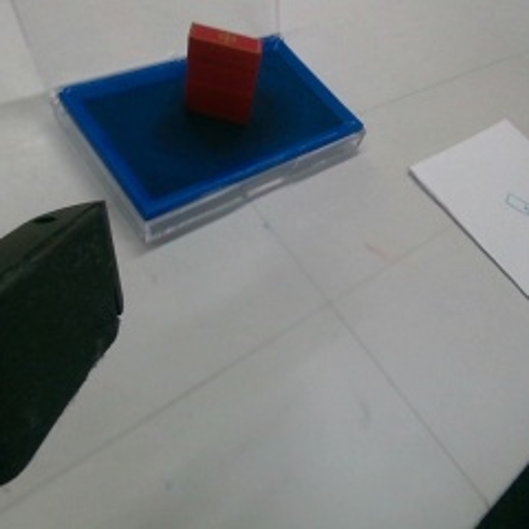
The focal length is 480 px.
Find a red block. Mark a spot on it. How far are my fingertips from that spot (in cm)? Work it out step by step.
Where the fingertips would meet: pixel (343, 244), depth: about 10.8 cm
Red block: pixel (225, 54), depth: about 21.2 cm
Ahead = object depth - fingertip depth = 21.2 - 10.8 = 10.4 cm
Right of the fingertips: about -4.7 cm
Down from the fingertips: about -8.9 cm
Distance = sqrt(ahead^2 + right^2 + down^2) = sqrt(10.4^2 + (-4.7)^2 + (-8.9)^2) = 14.5 cm
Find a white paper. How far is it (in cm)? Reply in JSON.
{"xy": [527, 214], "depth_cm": 29.0}
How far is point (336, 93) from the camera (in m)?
0.302
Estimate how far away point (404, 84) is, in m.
0.327
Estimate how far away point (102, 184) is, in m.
0.222
